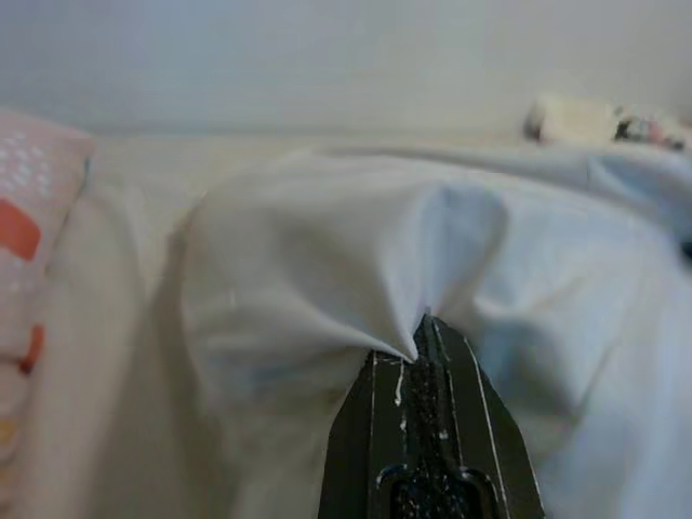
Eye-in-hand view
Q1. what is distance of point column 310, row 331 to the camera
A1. 4.0 inches

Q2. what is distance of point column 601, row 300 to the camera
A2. 4.4 inches

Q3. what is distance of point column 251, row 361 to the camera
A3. 4.5 inches

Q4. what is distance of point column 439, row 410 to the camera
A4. 2.9 inches

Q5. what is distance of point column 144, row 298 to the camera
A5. 16.8 inches

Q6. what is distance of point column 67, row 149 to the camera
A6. 20.4 inches

